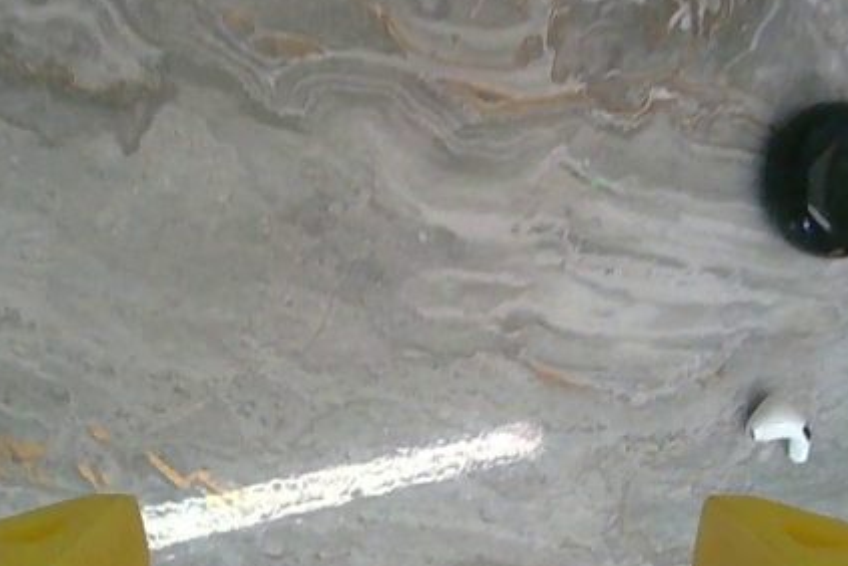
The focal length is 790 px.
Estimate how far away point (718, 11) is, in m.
0.23
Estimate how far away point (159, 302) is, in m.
0.18
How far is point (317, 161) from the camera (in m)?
0.19
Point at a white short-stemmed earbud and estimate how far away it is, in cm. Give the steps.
Location: (774, 422)
Edge pixels: (755, 411), (809, 442)
Size in pixels = sqrt((809 - 755)^2 + (442 - 411)^2) = 62 px
Physical size ≈ 2.1 cm
Depth = focal length * physical size / size in pixels = 790 * 2.1 / 62 = 26.8 cm
